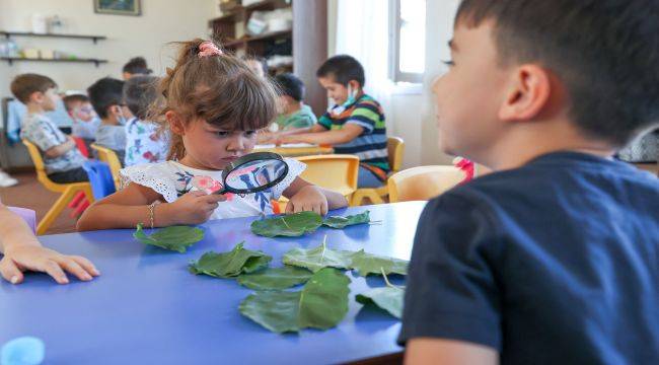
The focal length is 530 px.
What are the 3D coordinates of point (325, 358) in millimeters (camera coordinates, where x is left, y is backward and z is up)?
(4, -585, -193)

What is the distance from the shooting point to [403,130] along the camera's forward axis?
15.4ft

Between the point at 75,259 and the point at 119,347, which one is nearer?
the point at 119,347

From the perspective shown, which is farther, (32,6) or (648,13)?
(32,6)

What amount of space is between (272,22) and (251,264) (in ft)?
17.3

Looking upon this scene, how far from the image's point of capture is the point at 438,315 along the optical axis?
0.45m

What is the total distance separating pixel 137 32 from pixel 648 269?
8423mm

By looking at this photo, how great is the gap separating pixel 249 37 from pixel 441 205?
20.2 feet

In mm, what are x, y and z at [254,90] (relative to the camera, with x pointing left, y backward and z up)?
(218, -1565, 269)

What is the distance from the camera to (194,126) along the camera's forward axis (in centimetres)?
158

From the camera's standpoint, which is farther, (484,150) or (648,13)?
(484,150)

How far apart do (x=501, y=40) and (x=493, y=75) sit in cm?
4

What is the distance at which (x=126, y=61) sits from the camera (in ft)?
26.1

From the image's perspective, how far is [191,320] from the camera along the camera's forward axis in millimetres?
684

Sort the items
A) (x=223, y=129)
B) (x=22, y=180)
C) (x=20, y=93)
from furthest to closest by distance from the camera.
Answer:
1. (x=22, y=180)
2. (x=20, y=93)
3. (x=223, y=129)

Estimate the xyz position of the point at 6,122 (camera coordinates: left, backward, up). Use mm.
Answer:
(4192, -6938, 783)

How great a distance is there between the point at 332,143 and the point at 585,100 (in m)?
2.90

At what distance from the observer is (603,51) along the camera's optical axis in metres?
0.52

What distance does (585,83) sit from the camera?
1.73 feet

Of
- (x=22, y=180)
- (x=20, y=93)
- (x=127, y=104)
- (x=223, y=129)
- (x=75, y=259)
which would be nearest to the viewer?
(x=75, y=259)

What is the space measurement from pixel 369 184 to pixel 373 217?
2.00 metres

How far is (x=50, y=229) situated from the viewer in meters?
4.14

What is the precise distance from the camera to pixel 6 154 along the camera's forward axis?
23.0 feet
